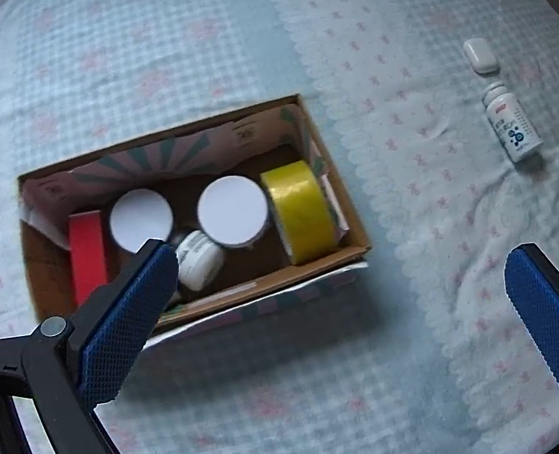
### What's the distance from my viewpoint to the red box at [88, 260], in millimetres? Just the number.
368

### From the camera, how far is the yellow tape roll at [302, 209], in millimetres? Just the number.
334

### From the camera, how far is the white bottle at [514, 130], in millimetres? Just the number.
402

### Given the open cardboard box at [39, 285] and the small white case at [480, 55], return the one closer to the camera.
open cardboard box

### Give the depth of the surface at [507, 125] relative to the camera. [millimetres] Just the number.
408

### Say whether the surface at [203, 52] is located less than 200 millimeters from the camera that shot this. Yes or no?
No

